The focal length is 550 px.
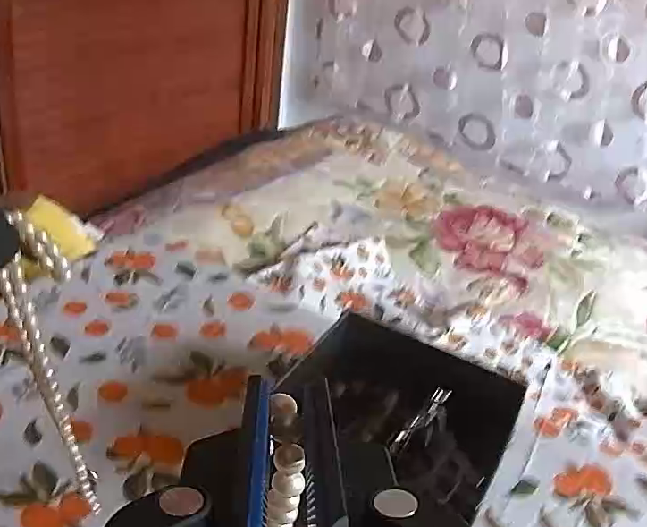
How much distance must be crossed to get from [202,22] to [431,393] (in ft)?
3.56

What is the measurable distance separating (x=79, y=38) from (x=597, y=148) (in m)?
1.78

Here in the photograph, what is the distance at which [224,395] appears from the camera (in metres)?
0.36

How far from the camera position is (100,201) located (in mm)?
1091

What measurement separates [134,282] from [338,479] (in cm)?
40.7

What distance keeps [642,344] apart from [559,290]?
206 millimetres

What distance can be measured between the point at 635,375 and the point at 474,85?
1.49 m

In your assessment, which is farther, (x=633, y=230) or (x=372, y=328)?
(x=633, y=230)

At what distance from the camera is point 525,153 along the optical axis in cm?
202.5

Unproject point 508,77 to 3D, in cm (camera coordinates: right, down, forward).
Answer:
(71.3, -70.1, 193.1)

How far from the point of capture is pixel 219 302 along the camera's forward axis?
44.6 cm

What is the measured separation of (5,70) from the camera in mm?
771

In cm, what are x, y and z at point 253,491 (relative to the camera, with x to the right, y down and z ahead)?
(-1.1, 3.7, 8.3)

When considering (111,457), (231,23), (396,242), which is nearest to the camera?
(111,457)

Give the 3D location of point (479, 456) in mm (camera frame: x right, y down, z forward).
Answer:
(87, 106, 283)

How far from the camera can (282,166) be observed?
124.1cm

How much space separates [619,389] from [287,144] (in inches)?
37.85

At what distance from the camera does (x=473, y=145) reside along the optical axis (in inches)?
83.83

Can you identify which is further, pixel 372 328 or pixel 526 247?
pixel 526 247

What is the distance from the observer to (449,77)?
6.742 feet

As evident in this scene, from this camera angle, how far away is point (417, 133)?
222.9cm

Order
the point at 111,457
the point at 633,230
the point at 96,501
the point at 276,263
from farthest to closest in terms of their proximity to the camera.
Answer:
the point at 633,230 → the point at 276,263 → the point at 111,457 → the point at 96,501

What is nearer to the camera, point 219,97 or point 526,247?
point 526,247
